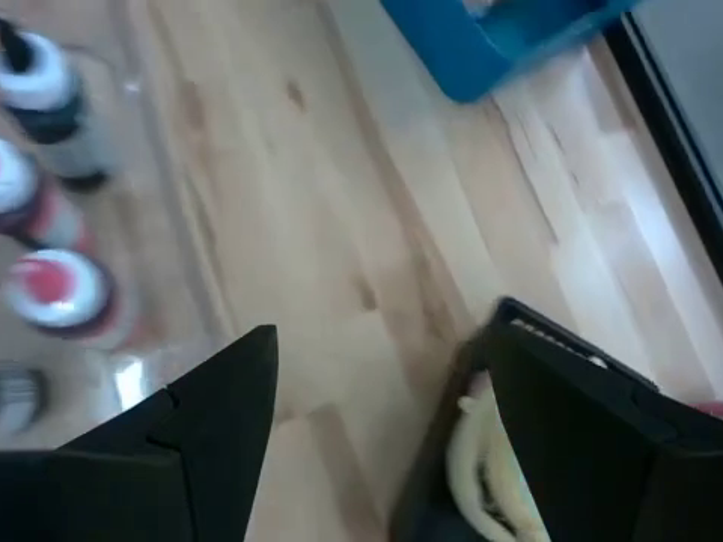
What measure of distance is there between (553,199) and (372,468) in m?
0.228

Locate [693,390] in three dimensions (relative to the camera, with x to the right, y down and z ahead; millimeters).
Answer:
(237, 86, 352)

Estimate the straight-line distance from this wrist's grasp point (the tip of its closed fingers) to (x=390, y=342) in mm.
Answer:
196

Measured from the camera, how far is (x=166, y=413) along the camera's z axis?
0.066 metres

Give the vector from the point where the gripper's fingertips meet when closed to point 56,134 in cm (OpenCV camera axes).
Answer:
(-14.3, -7.8, 10.0)

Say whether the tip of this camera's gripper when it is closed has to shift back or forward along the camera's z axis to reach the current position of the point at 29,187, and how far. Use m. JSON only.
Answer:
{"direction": "forward", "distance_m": 0.074}

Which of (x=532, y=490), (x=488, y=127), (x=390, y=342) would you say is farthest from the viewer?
(x=488, y=127)

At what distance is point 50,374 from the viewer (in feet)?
0.823

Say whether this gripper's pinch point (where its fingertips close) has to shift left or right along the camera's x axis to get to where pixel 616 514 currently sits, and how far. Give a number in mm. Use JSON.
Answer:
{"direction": "right", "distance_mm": 26}

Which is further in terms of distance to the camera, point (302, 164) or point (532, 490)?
point (302, 164)

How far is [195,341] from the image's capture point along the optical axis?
27.4 cm

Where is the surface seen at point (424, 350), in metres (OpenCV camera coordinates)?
(0.039, 0.049, 0.308)

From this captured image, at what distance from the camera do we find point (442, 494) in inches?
10.87

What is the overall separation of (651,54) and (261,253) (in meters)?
0.354

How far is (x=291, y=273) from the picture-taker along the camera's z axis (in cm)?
29.8

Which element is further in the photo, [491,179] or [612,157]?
[612,157]

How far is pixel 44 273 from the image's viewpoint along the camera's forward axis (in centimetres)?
16.7

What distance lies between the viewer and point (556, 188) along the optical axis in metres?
0.364

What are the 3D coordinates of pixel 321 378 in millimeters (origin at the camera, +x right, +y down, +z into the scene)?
(-24, 63, 287)

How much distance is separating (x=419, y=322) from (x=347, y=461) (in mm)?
94

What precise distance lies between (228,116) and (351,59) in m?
0.100

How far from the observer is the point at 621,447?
0.210 ft

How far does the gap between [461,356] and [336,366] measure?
0.267 ft

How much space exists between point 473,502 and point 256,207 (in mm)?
203

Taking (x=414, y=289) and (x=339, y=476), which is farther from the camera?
(x=414, y=289)

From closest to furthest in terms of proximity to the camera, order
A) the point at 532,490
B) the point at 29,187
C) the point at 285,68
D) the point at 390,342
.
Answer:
the point at 532,490
the point at 29,187
the point at 390,342
the point at 285,68

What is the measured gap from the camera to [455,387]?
297 mm
